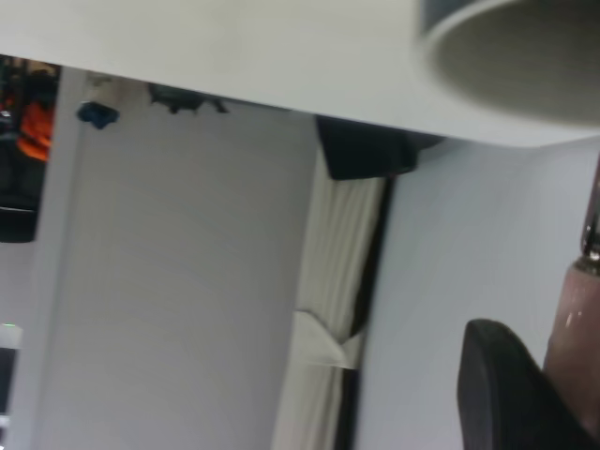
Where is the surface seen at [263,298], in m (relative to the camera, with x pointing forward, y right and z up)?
(1.263, -0.094, -0.148)

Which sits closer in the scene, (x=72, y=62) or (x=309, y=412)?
(x=72, y=62)

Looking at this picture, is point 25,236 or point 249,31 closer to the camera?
point 249,31

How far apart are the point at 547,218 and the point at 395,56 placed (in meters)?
0.221

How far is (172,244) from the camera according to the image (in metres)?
1.237

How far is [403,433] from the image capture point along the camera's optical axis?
79.7 cm

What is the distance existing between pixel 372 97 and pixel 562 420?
0.455 meters

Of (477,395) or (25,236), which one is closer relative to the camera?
(477,395)

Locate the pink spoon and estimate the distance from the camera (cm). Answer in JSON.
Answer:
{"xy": [574, 319], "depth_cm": 10.9}

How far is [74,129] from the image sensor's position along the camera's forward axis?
1215 millimetres

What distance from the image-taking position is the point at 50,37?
0.492 metres

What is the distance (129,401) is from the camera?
120.5cm

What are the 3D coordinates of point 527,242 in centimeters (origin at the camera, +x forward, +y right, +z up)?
(55.9, 21.4, -1.0)

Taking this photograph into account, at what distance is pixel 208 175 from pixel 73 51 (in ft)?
2.453

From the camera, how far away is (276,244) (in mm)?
1274

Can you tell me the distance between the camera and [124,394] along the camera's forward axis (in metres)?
1.204

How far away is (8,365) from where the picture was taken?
2175mm

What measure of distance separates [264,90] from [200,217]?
742mm
